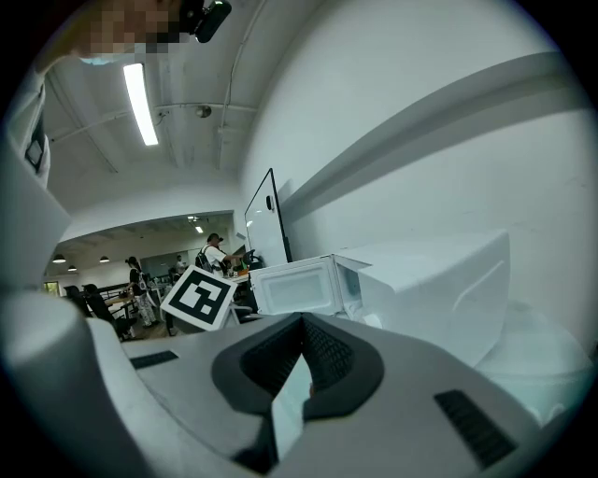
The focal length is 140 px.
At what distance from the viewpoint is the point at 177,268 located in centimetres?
334.7

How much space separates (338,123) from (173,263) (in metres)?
5.056

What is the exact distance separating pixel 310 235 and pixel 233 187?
2.487 meters

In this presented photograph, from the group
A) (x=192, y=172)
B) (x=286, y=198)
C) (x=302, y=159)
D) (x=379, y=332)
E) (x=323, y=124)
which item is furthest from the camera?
(x=192, y=172)

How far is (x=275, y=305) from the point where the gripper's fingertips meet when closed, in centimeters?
52.2

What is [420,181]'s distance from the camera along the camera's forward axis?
19.90 inches

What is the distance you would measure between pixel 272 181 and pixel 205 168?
2.659 meters

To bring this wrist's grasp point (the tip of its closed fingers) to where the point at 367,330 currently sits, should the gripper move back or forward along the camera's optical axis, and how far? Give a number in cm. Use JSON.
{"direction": "back", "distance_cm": 3.5}

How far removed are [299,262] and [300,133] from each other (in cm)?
96.6

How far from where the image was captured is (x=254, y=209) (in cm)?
157.1

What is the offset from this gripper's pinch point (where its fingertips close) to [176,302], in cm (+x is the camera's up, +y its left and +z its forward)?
(-1.2, 12.5, 0.7)

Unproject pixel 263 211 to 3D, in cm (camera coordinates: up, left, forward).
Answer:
(28.0, 35.2, 129.8)

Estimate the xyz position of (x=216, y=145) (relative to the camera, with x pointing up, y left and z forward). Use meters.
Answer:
(1.863, 1.646, 2.193)

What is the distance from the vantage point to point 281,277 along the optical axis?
22.08 inches

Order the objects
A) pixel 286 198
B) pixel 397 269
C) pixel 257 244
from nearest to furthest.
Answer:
pixel 397 269 → pixel 286 198 → pixel 257 244

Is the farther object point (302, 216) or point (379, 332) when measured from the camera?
point (302, 216)

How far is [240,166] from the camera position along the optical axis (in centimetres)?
258.1

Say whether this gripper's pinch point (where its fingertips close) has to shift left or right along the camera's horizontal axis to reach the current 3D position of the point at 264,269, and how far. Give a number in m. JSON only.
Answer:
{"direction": "left", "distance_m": 0.142}

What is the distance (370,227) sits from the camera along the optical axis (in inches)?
30.45

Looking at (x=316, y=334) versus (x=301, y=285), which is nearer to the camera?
(x=316, y=334)

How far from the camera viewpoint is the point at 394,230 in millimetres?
657

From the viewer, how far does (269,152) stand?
1388 mm

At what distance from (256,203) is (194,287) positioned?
146.8cm

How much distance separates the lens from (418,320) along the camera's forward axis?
109 millimetres

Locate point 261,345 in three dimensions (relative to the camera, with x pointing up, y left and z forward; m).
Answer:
(-0.055, 0.021, 0.063)

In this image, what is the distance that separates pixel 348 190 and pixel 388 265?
2.561 feet

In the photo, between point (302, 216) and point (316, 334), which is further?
point (302, 216)
